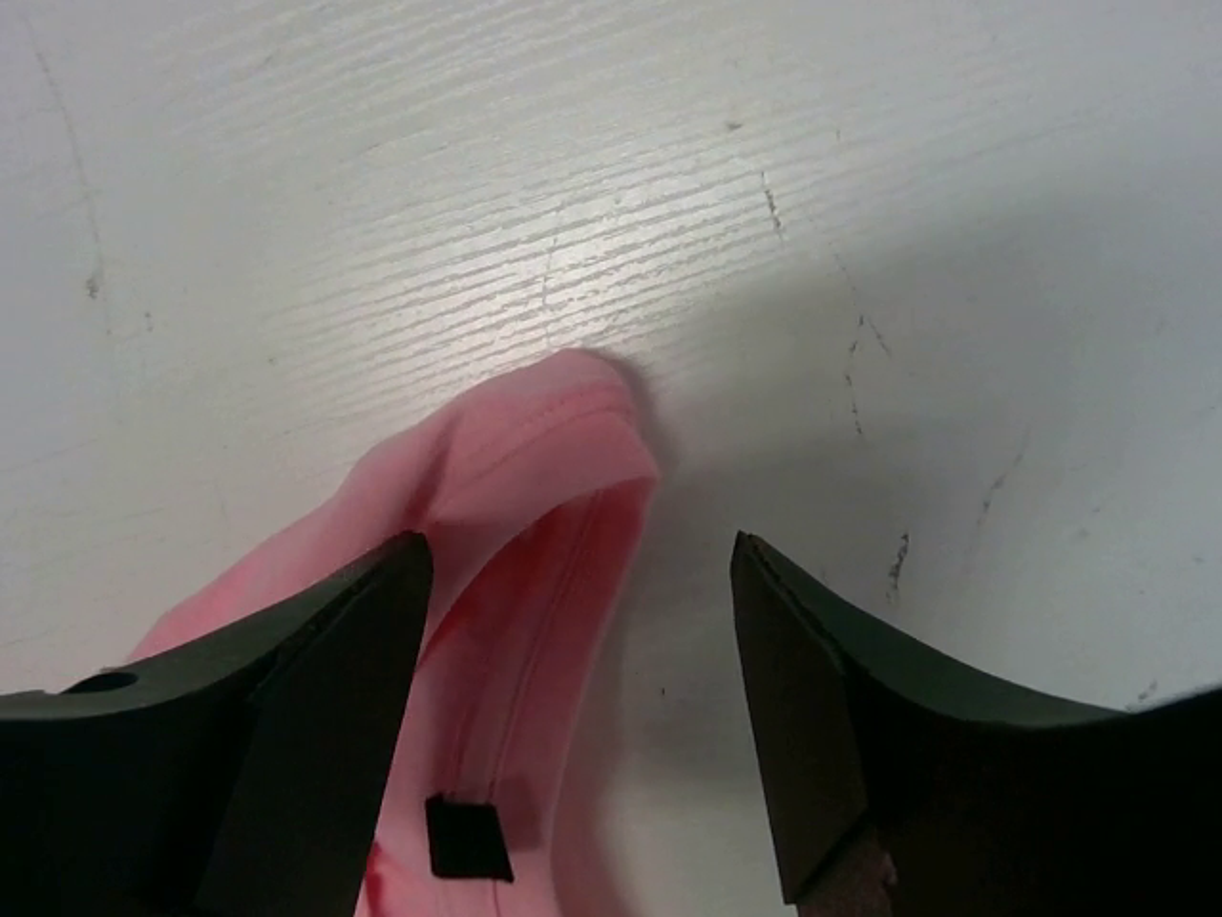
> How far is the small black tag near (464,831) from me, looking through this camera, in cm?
14.8
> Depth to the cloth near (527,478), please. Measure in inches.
5.6
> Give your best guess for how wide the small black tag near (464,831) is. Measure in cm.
1.5
